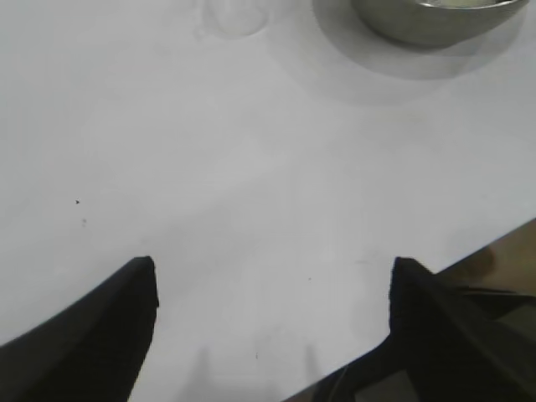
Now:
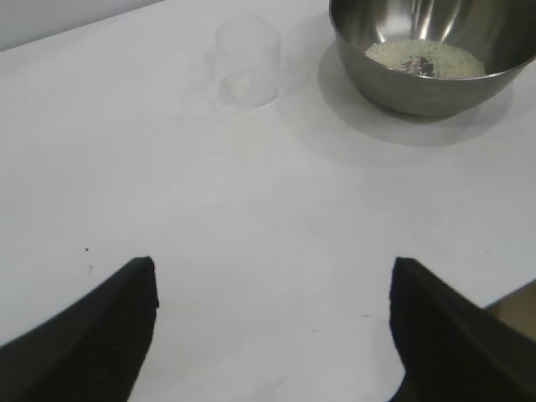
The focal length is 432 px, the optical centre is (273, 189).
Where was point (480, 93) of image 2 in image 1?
[490, 22]
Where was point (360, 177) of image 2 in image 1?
[358, 115]
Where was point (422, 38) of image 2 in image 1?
out of view
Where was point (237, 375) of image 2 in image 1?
[237, 322]
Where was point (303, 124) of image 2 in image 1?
[297, 56]
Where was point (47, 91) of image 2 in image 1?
[12, 21]
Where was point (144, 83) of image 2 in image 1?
[119, 9]
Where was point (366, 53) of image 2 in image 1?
out of view
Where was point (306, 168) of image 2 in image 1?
[300, 107]
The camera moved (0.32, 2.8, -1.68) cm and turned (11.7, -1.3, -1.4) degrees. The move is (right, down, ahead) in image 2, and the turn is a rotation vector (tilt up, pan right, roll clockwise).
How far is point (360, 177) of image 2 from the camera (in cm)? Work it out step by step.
In image 1: (358, 115)
Lens distortion: small
Without the rotation = (358, 115) rotated by (-11.7, 1.3, 1.4) degrees = (368, 206)
Disparity in y = 206 − 177 = 29 px
Pixels from centre = 206 − 189 = 17 px
Depth = (focal length × move down − pixels from centre × move ahead) ÷ disparity = (432 × 2.8 − 17 × (-1.68)) ÷ 29 = (1209.6 − (-28.56)) ÷ 29 = 1238.16 ÷ 29 = 42.7 cm
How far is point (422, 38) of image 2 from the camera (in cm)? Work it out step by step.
In image 1: out of view, so can't triangulate
Depth ≈ 52.1 cm
